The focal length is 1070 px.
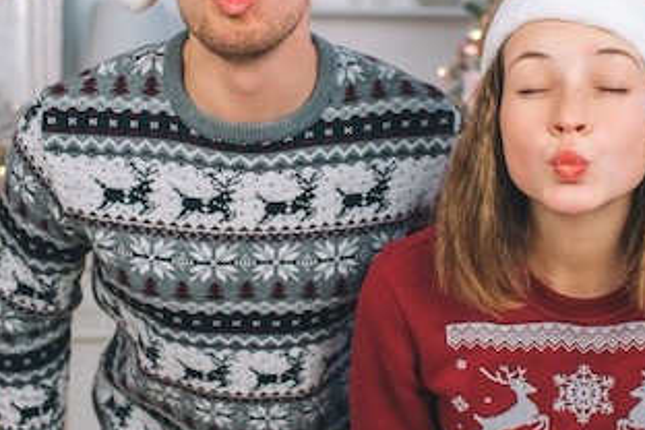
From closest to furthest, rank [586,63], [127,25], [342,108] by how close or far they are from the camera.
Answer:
[586,63]
[342,108]
[127,25]

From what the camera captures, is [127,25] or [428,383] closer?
[428,383]

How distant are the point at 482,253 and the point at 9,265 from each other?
60cm

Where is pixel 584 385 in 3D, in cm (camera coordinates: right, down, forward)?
(28, 18, 115)

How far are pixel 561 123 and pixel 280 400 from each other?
48 cm

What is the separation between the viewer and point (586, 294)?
1.17m

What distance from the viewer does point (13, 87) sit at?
2.53 m

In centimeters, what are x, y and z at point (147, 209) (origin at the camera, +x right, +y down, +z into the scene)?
(-20, -1, 125)

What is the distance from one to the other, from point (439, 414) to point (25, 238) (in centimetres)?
55

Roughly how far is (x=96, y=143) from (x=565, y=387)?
60cm

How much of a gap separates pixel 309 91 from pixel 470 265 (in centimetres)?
29

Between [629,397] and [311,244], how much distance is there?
39cm

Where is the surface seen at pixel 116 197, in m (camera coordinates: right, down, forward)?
(-0.24, -0.02, 1.25)

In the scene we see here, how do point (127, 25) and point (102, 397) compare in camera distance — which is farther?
point (127, 25)

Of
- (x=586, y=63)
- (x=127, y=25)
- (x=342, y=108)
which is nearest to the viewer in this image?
(x=586, y=63)

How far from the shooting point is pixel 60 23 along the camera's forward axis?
255cm

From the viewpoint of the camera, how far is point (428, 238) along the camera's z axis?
1209 mm

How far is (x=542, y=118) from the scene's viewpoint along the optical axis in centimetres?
106

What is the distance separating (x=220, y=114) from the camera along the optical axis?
1.24 m

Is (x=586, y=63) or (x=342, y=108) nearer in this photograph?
(x=586, y=63)

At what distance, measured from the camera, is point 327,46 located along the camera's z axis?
1.31m

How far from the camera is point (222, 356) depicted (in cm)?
126

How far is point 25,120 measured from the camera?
4.25 ft
